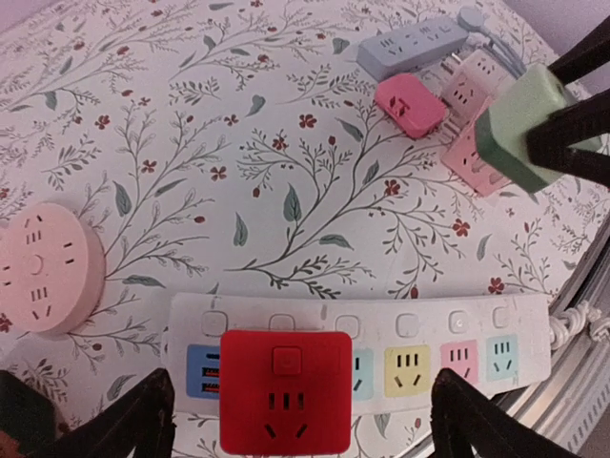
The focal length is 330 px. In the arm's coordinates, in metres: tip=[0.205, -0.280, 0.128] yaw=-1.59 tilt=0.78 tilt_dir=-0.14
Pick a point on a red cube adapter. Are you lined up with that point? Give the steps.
Red cube adapter: pixel (284, 381)
Spot straight below the gripper: (291, 377)
Gap right in the image: about -0.003 m
Gap up in the image: about -0.002 m
Image right, in the arm's axes = (cos(yaw), sin(yaw)) = (cos(-1.59), sin(-1.59)) = (-0.019, -1.000)
Image up, in the arm's axes = (-sin(yaw), cos(yaw)) = (1.000, -0.019)
Move = gap right * image right + gap up * image up = -0.003 * (-0.019, -1.000) + (-0.002) * (1.000, -0.019) = (-0.002, 0.003) m
New position = tip + move = (0.205, -0.280) + (-0.002, 0.003) = (0.203, -0.277) m
Length of the move = sqrt((-0.002)^2 + 0.003^2) = 0.004 m
Lined up (within 0.02 m)? 0.004 < 0.02, so yes
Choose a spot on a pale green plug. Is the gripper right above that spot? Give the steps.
Pale green plug: pixel (538, 94)
Spot straight below the gripper: (291, 377)
Gap right in the image: about 0.080 m
Gap up in the image: about 0.094 m
Image right, in the arm's axes = (cos(yaw), sin(yaw)) = (cos(-1.59), sin(-1.59)) = (-0.019, -1.000)
Image up, in the arm's axes = (-sin(yaw), cos(yaw)) = (1.000, -0.019)
Move = gap right * image right + gap up * image up = 0.080 * (-0.019, -1.000) + 0.094 * (1.000, -0.019) = (0.092, -0.082) m
New position = tip + move = (0.205, -0.280) + (0.092, -0.082) = (0.297, -0.362) m
Length of the move = sqrt(0.092^2 + (-0.082)^2) = 0.123 m
Lined up (within 0.02 m)? 0.123 >= 0.02, so no
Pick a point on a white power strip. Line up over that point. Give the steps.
White power strip: pixel (492, 339)
Spot straight below the gripper: (291, 377)
Gap right in the image: about 0.156 m
Gap up in the image: about 0.007 m
Image right, in the arm's axes = (cos(yaw), sin(yaw)) = (cos(-1.59), sin(-1.59)) = (-0.019, -1.000)
Image up, in the arm's axes = (-sin(yaw), cos(yaw)) = (1.000, -0.019)
Move = gap right * image right + gap up * image up = 0.156 * (-0.019, -1.000) + 0.007 * (1.000, -0.019) = (0.004, -0.156) m
New position = tip + move = (0.205, -0.280) + (0.004, -0.156) = (0.209, -0.436) m
Length of the move = sqrt(0.004^2 + (-0.156)^2) = 0.156 m
Lined up already (within 0.02 m)? 0.156 >= 0.02, so no
